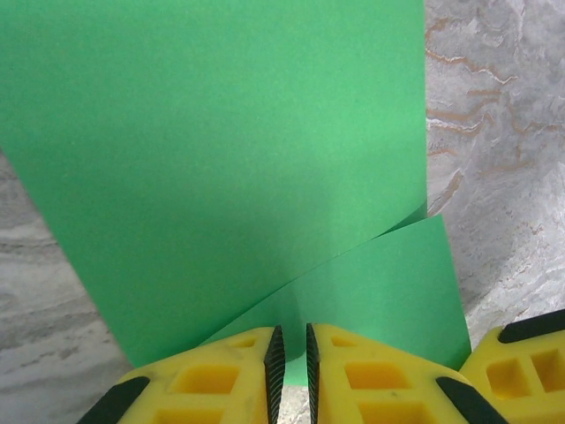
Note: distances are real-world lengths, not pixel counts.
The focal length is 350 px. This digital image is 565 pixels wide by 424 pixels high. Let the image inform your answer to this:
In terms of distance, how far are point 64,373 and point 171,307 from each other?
2.2 cm

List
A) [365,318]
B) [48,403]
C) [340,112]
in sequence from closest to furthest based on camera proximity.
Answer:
[48,403] < [340,112] < [365,318]

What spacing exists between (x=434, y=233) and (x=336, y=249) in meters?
0.04

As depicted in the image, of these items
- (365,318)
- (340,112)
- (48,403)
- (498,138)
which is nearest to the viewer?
(48,403)

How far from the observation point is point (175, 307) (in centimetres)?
7.5

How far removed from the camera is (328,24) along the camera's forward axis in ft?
0.27

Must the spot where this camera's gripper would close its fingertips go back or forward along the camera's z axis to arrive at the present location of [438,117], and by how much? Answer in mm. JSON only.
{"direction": "forward", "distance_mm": 19}

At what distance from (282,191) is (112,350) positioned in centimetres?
5.0

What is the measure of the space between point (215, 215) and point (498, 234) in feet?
0.44

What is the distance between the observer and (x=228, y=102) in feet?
0.24

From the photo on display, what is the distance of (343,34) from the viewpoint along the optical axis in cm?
8.4

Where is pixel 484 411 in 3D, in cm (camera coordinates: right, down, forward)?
(3.0, 3.0, 5.2)

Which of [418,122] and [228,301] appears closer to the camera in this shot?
[228,301]

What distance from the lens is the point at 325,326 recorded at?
0.09 metres

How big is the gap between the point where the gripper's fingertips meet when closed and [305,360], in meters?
0.01

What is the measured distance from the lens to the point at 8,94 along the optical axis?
0.05 m

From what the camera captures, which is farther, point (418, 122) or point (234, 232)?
point (418, 122)

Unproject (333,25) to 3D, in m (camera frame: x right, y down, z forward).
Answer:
(0.011, -0.045, 0.082)

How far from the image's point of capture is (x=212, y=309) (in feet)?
0.26

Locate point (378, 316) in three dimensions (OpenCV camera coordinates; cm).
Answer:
(3.0, 3.4, 11.2)

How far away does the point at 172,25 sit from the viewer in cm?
6.3

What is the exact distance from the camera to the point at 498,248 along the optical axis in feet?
0.51

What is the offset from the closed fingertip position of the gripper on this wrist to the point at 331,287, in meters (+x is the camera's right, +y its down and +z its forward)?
(0.011, -0.014, 0.006)

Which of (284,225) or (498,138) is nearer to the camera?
(284,225)

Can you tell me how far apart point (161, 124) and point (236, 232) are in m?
0.03

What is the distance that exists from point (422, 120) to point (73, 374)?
11.1cm

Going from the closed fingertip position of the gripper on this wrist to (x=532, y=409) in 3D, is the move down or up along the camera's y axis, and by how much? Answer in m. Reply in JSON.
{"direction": "down", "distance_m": 0.019}
